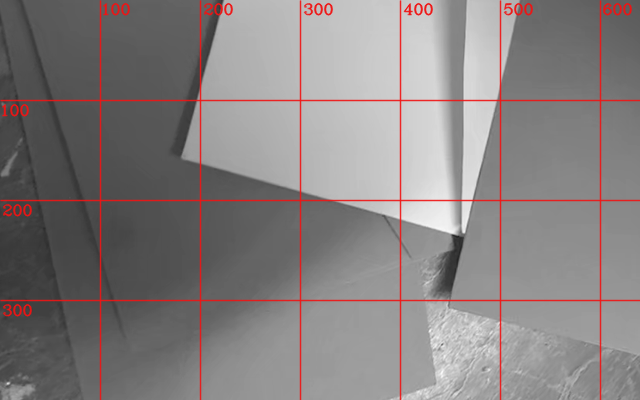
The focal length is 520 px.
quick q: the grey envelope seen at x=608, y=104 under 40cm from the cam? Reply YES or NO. YES
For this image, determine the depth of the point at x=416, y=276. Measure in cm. 20cm
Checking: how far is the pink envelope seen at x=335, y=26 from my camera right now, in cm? 19cm
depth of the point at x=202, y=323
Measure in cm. 18cm
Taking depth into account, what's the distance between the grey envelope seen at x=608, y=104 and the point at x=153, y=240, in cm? 18cm
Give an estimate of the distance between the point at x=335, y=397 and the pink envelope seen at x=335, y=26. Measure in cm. 12cm
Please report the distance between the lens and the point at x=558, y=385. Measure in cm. 21cm
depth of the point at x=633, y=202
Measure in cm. 20cm
